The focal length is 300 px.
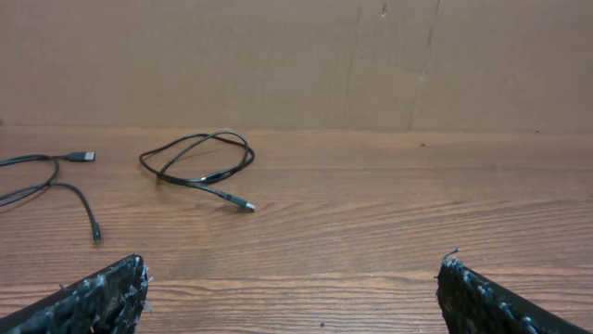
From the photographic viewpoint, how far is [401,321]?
10.36 inches

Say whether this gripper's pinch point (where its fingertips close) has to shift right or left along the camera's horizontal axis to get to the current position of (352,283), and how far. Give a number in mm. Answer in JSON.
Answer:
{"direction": "right", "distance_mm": 55}

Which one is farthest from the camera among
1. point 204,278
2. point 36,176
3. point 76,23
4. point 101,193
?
point 76,23

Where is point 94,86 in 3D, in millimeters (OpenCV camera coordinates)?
(-381, -151, 558)

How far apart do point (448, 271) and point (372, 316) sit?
0.203 meters

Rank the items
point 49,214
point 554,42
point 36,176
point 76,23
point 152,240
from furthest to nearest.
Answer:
point 554,42 > point 76,23 > point 36,176 > point 49,214 > point 152,240

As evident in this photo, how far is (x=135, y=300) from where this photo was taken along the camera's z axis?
0.290ft

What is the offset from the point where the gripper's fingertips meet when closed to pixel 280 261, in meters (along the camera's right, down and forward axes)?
(-0.017, 0.065, 0.221)

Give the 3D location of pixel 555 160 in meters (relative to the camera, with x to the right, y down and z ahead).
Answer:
(0.483, -0.014, 0.558)

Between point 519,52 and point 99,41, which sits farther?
point 519,52

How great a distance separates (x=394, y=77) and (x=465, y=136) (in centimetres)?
20.1

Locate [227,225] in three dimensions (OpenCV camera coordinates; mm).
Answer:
(-84, 70, 360)

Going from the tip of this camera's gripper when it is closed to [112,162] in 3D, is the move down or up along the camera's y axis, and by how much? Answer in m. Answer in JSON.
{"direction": "up", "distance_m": 0.041}

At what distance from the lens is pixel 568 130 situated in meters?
0.684

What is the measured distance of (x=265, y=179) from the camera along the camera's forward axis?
0.452 metres

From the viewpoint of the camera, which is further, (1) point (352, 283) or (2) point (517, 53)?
(2) point (517, 53)

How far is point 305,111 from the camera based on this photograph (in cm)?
61.3

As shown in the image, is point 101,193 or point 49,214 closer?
point 49,214

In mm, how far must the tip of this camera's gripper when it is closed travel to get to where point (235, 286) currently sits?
216

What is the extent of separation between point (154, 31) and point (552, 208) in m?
0.687

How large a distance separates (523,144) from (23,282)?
2.649 feet

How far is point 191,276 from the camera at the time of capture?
0.293 metres

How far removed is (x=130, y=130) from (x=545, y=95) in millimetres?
860

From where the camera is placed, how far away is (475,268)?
1.050 feet

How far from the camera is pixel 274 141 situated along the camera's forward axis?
570 millimetres

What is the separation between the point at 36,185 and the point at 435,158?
24.59 inches

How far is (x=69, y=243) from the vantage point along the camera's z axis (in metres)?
0.323
